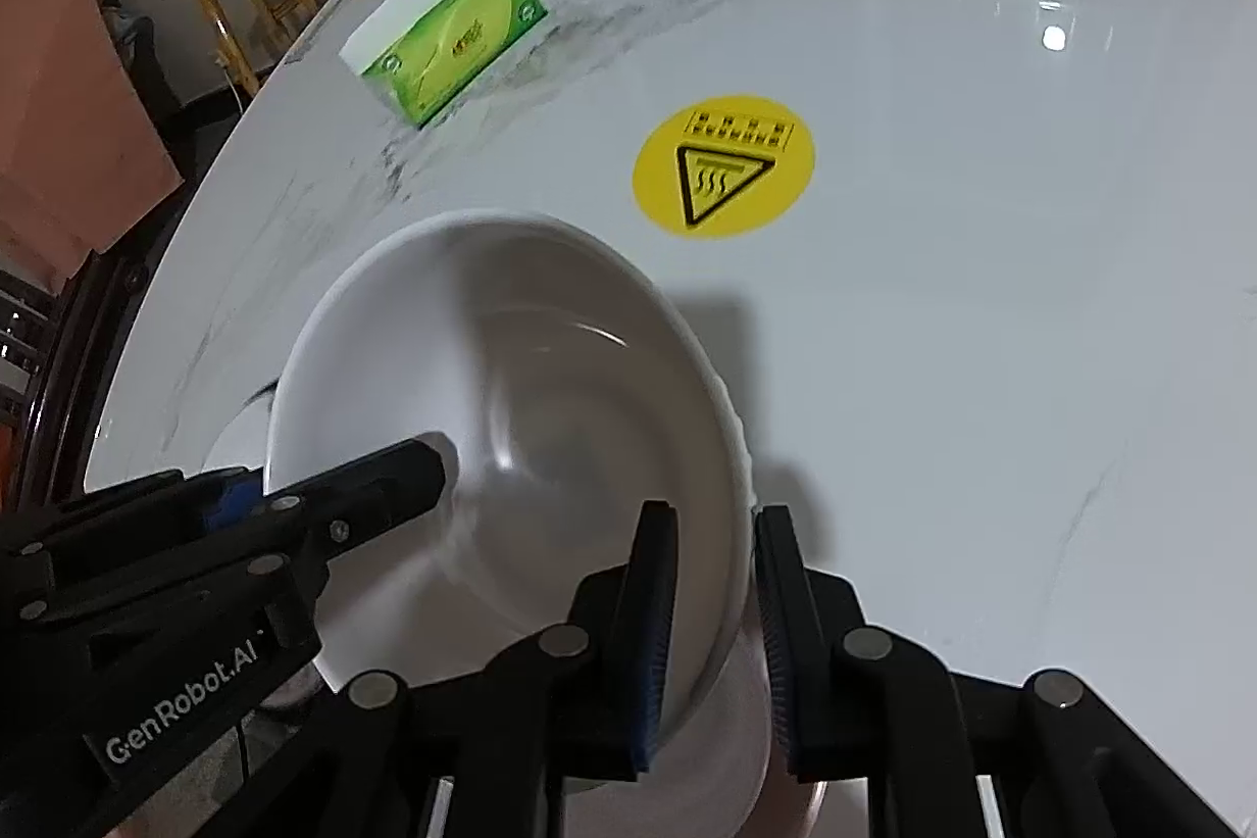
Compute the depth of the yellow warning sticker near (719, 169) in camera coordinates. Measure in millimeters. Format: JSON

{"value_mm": 320}

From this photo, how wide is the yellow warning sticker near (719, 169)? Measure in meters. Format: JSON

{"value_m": 0.098}

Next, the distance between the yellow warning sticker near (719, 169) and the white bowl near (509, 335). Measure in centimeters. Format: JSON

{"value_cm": 20.1}

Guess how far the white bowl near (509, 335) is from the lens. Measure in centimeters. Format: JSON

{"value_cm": 15.0}

